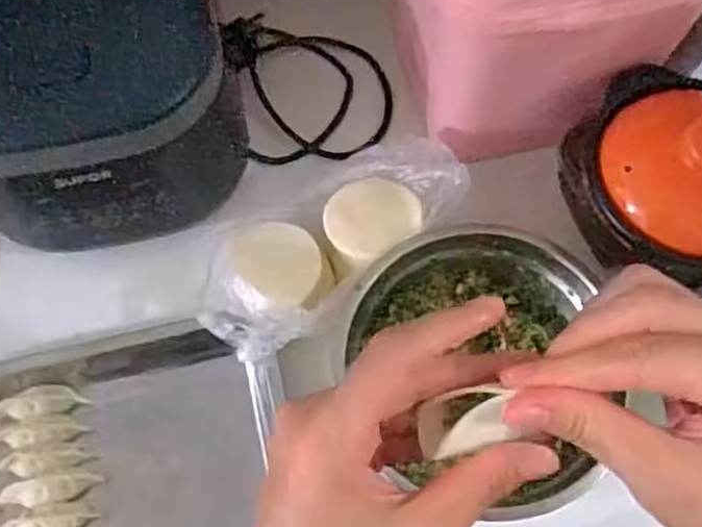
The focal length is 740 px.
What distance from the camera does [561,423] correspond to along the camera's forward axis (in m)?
0.251

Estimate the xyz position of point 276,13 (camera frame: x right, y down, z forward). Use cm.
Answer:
(-7.3, -24.4, 72.0)

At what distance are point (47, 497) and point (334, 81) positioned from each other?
45.5cm

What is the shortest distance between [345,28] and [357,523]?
0.587 metres

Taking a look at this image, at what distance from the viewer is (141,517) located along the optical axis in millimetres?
605

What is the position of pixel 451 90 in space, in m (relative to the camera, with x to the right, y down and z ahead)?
(0.086, -0.148, 0.627)

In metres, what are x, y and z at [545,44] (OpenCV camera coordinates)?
(0.156, -0.176, 0.592)

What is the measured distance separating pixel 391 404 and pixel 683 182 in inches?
14.81

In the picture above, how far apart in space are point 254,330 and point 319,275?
0.227ft

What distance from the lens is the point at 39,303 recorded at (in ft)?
2.189

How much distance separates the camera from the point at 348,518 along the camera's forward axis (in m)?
0.255

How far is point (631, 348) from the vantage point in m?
0.251

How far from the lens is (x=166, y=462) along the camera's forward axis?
618 millimetres

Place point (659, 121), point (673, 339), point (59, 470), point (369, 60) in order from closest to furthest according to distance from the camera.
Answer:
point (673, 339)
point (659, 121)
point (59, 470)
point (369, 60)

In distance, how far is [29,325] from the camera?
661mm

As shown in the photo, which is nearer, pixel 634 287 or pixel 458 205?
pixel 634 287

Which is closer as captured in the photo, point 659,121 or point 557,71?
point 659,121

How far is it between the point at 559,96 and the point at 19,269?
1.648 ft

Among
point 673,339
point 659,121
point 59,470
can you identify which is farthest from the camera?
point 59,470

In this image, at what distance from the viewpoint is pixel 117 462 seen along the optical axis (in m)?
0.605

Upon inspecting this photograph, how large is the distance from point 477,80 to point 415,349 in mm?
416

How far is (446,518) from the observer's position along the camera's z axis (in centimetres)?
26.1

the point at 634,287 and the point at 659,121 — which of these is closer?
the point at 634,287
